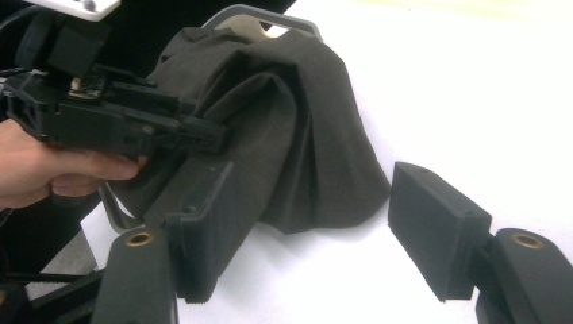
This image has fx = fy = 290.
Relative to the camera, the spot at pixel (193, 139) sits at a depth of 22.8cm.
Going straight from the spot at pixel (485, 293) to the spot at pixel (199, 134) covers 20.3cm.
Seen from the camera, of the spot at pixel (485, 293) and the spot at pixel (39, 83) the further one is the spot at pixel (39, 83).
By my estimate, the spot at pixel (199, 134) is 22.7cm from the camera.
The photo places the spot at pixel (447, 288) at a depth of 7.4cm.
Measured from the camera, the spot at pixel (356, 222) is 25.9cm away.
